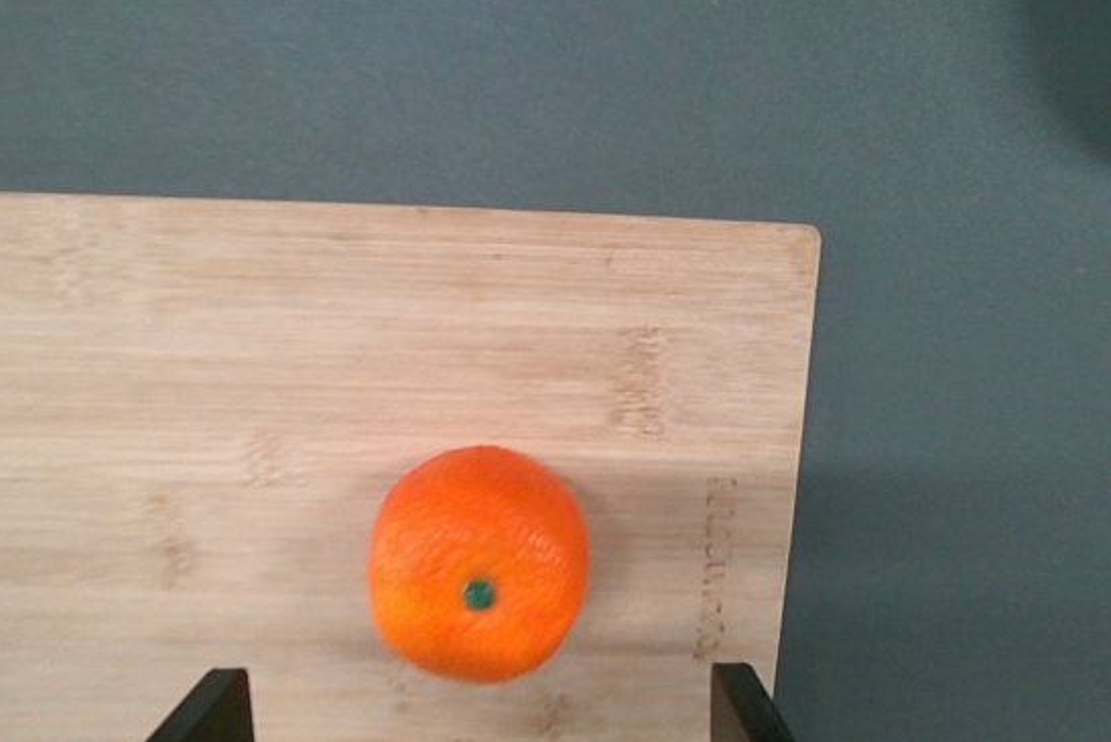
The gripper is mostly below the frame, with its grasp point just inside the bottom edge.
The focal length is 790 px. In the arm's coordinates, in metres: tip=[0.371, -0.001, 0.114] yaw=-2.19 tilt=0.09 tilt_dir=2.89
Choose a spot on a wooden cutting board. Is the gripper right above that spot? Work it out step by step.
Wooden cutting board: pixel (155, 409)
Where the gripper would land: (490, 616)
Offset right in the image ≈ -0.109 m
Offset up in the image ≈ 0.051 m
Image right, in the arm's axes = (cos(yaw), sin(yaw)) = (cos(-2.19), sin(-2.19)) = (-0.580, -0.814)
Image up, in the arm's axes = (-sin(yaw), cos(yaw)) = (0.814, -0.580)
Move = offset right × image right + offset up × image up = -0.109 × (-0.580, -0.814) + 0.051 × (0.814, -0.580) = (0.105, 0.059) m
Target = tip + move = (0.371, -0.001) + (0.105, 0.059) = (0.476, 0.058) m
Distance to move = √(0.105² + 0.059²) = 0.120 m
Lined up (within 0.02 m)? 0.120 ≥ 0.02, so no
